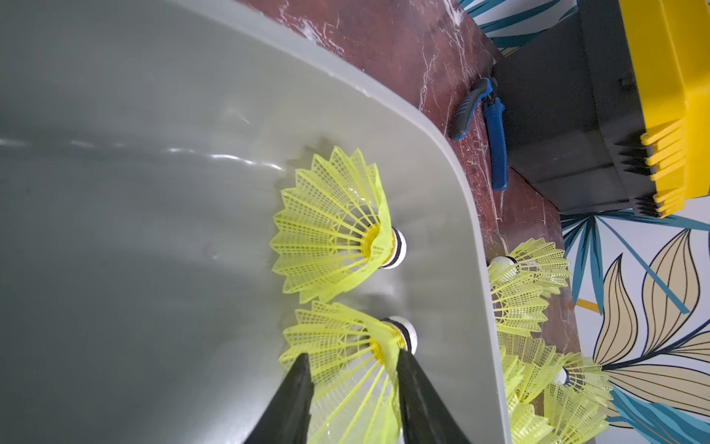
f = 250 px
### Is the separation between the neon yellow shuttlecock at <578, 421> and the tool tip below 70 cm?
yes

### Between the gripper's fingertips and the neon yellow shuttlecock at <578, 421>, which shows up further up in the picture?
the gripper's fingertips

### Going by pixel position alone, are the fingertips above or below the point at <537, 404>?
above

